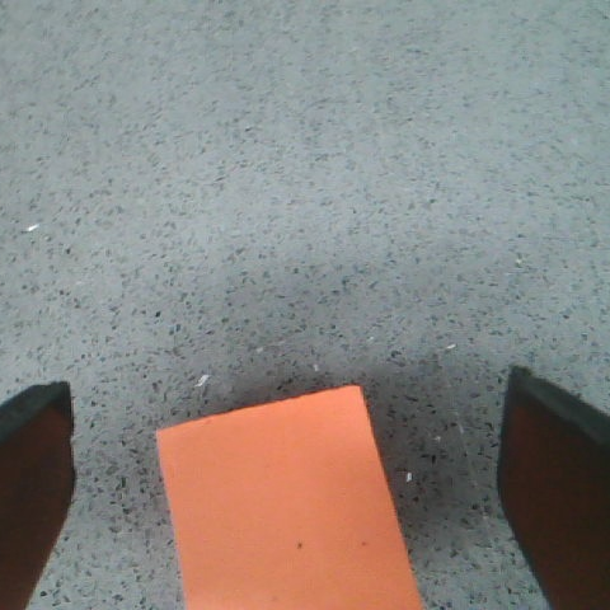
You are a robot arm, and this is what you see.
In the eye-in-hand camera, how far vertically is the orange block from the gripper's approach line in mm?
down by 43 mm
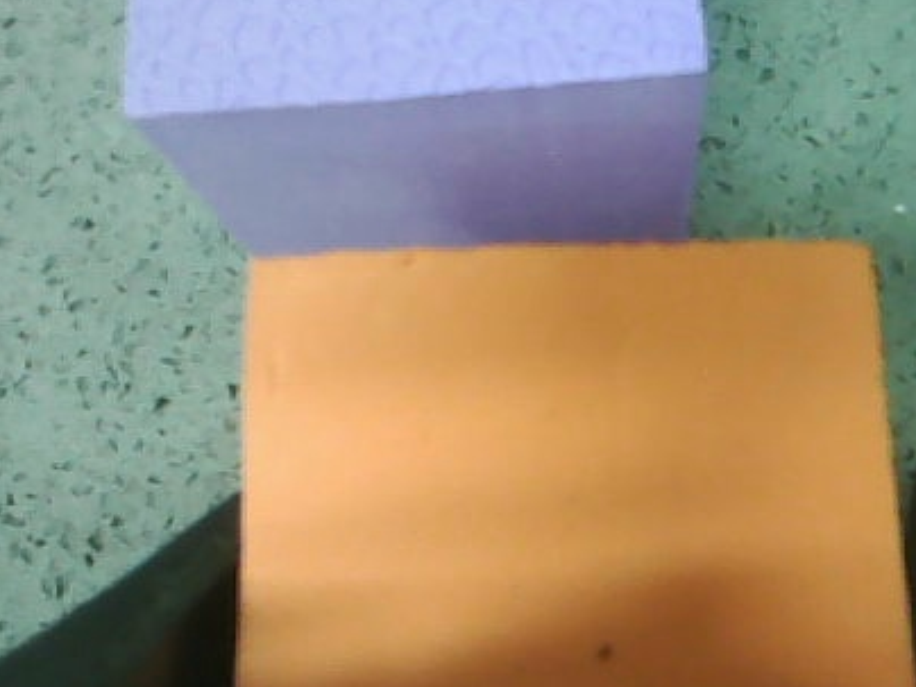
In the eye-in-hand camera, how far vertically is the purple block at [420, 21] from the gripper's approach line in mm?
up by 59 mm
